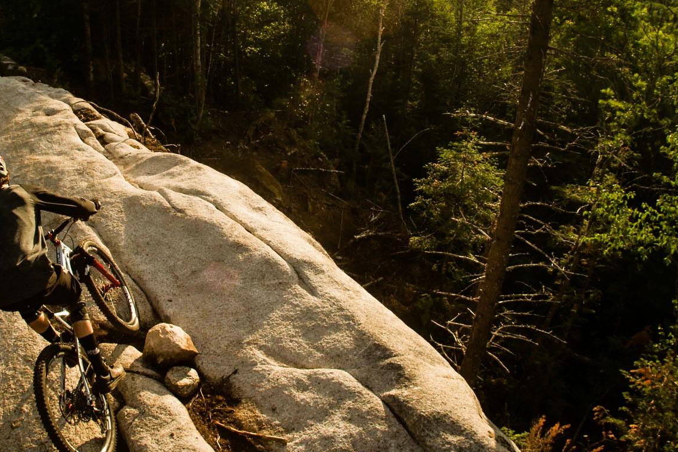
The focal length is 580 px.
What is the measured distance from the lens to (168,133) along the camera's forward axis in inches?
944

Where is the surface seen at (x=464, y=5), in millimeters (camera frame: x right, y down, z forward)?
(8949, -15853, 40339)

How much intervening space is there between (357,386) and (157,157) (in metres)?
7.05

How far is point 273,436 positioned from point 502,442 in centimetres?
299

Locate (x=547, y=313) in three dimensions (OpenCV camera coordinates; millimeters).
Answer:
(7599, 3012, 23035)

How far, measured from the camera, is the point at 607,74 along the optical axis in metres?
29.3

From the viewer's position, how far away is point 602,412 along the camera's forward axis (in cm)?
2081

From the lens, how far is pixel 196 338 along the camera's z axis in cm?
895

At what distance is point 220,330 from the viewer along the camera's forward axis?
357 inches

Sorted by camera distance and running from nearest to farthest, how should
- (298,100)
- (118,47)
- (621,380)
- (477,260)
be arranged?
(477,260)
(118,47)
(621,380)
(298,100)

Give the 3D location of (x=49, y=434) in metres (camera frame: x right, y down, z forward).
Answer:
(-3.16, 2.20, 6.47)

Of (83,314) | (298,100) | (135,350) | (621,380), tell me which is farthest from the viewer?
(298,100)

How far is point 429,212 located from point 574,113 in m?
9.27

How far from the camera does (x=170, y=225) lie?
412 inches

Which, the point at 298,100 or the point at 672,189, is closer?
the point at 672,189

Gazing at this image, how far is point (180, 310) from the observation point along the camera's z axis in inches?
366

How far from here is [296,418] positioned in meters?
8.04

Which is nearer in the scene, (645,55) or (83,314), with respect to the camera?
(83,314)

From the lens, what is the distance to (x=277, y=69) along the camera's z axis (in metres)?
36.0

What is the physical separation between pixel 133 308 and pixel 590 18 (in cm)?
3062

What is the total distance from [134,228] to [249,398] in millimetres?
3948

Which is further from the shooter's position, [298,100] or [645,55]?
[298,100]

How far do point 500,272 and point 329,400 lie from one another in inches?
213
